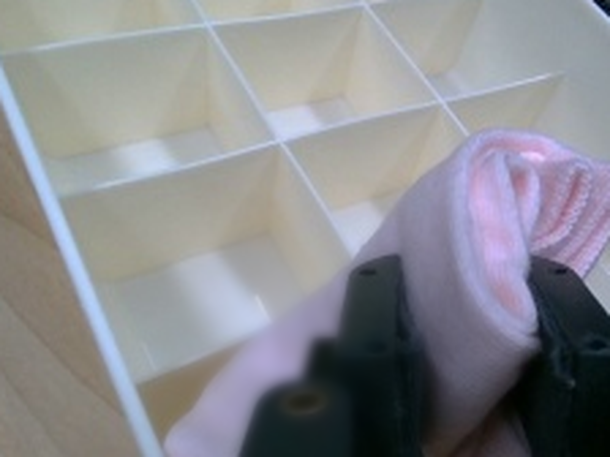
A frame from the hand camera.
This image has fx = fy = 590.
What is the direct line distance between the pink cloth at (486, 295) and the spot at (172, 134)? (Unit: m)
I'd say 0.190 meters.

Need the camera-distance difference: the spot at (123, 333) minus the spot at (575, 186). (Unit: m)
The spot at (123, 333) is farther by 0.099 meters.

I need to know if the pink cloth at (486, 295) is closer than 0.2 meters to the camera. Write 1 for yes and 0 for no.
1

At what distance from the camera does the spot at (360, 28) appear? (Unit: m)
About 0.241 meters from the camera.

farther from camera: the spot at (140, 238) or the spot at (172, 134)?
The spot at (172, 134), it's more distant.

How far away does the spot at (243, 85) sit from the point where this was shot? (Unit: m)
0.203 meters from the camera.

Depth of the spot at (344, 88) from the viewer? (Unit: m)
That's 0.268 meters.

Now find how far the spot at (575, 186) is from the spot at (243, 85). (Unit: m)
Just about 0.128 meters.

